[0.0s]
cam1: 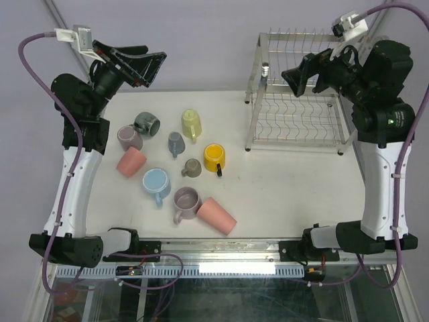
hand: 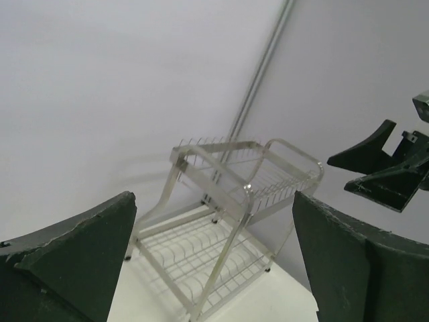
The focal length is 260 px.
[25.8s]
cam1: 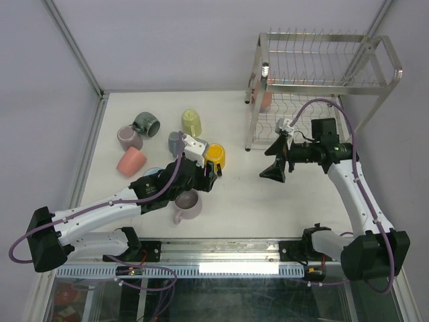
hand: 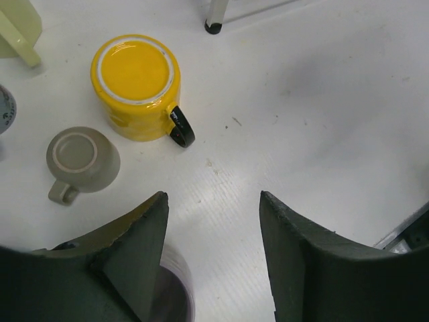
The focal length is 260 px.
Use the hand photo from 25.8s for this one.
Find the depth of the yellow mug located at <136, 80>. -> 0.243 m
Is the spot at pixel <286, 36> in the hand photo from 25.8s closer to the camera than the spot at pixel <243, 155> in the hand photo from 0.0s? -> yes
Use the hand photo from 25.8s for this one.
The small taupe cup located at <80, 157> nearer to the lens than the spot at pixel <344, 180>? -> yes
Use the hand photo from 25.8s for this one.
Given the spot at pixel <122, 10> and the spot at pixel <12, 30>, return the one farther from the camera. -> the spot at pixel <122, 10>
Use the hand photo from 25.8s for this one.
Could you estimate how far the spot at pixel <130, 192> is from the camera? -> 0.301 m
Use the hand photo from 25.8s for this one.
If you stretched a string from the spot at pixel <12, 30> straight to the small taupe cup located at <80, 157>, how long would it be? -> 0.141 m
